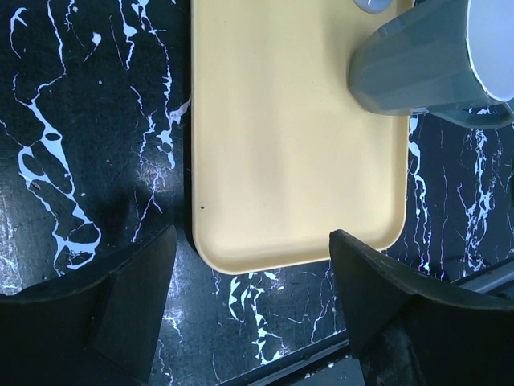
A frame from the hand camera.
If you had to nudge the dark grey mug seen at (439, 60) into the gripper's reach, which direction, right or left, in the camera frame would you nudge it? Answer in JSON.

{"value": "left"}

With the least rotation, the arm should get the dark grey mug seen at (439, 60) off the edge of the image. Should the camera yaw right or left? Answer in JSON.

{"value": "left"}

